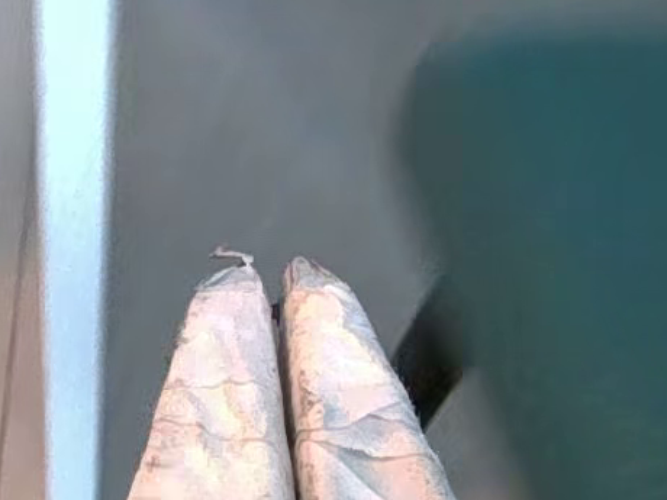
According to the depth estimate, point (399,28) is 1906 mm from the camera.
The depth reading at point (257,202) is 1368 mm.
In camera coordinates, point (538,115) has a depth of 420 mm.
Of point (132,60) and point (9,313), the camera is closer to point (9,313).
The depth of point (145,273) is 1197 mm.
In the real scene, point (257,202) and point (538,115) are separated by 968 mm, point to point.
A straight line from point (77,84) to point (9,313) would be 647 mm long.
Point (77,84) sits 514 mm from the camera.
